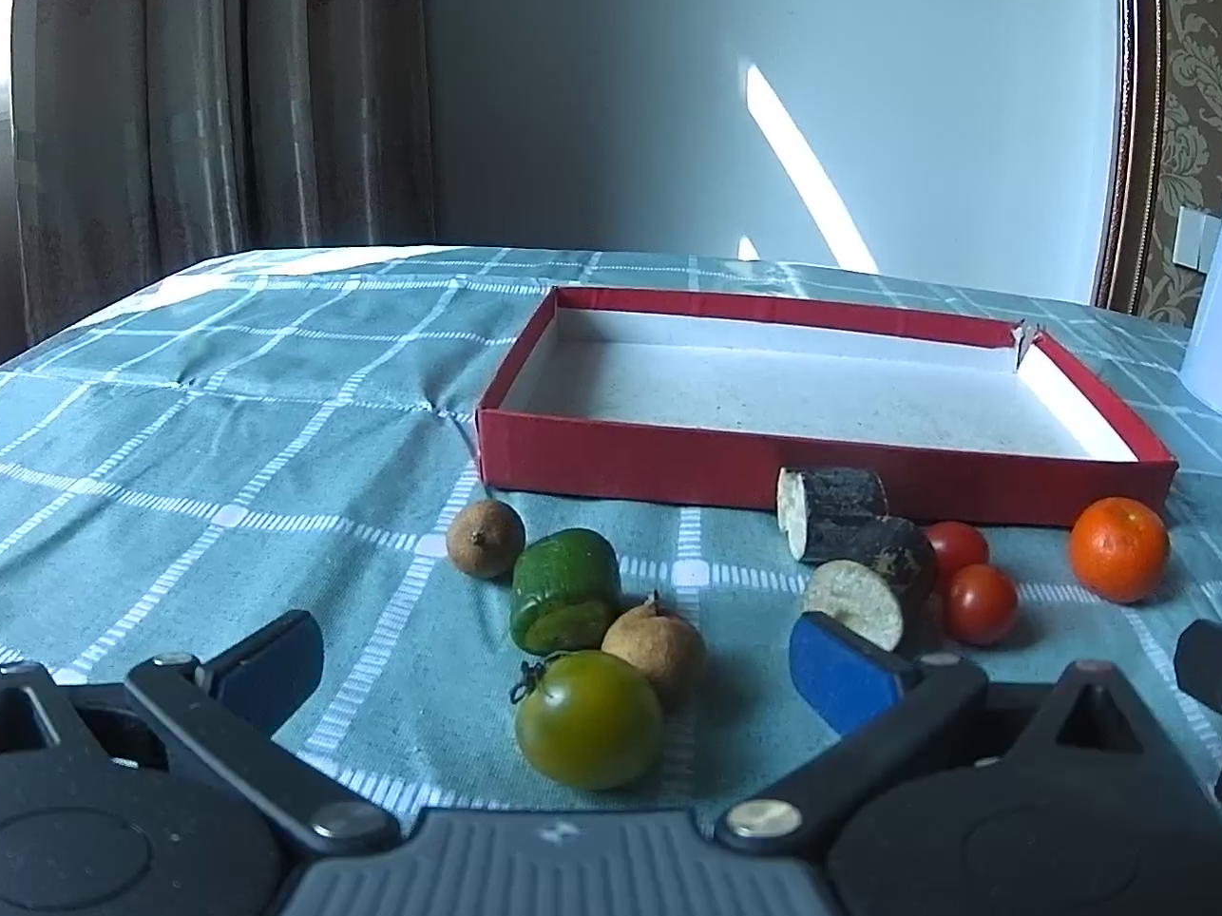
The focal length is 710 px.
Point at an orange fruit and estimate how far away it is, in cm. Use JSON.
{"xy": [1119, 540], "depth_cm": 20.0}
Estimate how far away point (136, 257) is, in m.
0.810
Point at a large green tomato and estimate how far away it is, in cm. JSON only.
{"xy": [586, 712], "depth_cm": 14.9}
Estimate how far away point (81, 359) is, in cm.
42.4
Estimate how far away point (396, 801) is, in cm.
15.2
